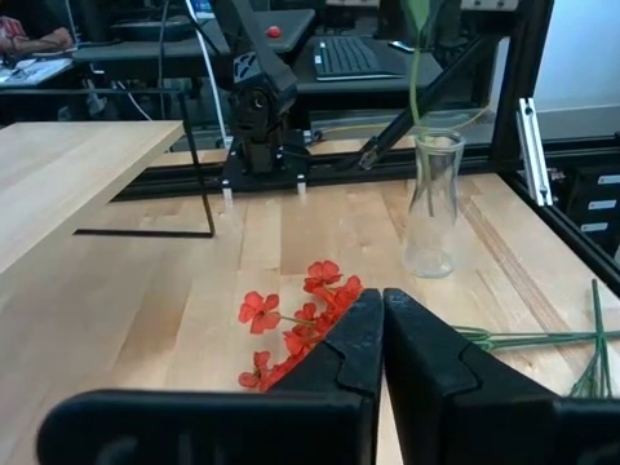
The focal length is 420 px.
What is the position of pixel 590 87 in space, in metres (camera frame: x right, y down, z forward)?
(2.057, -1.064, 2.948)

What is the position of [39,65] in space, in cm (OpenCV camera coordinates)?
(-113.5, -70.3, 180.1)

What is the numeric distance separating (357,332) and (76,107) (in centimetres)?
218.2

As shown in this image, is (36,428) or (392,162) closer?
(36,428)

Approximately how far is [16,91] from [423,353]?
1911 millimetres

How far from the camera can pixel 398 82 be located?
85.6 centimetres

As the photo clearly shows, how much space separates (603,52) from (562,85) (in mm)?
315

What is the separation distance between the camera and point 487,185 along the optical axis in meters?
0.60

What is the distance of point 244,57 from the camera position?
0.54 meters

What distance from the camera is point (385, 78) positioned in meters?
0.86

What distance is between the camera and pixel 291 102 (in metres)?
0.58

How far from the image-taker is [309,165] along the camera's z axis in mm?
639

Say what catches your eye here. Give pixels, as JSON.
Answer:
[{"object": "clear glass vase", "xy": [434, 206]}, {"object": "green stem", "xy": [416, 65]}]

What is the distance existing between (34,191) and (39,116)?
5.655 feet

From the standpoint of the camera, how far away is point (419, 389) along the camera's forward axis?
2.66 inches

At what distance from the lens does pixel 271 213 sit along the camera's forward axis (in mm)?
572

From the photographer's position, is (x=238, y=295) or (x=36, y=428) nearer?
(x=36, y=428)

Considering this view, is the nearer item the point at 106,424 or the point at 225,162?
the point at 106,424
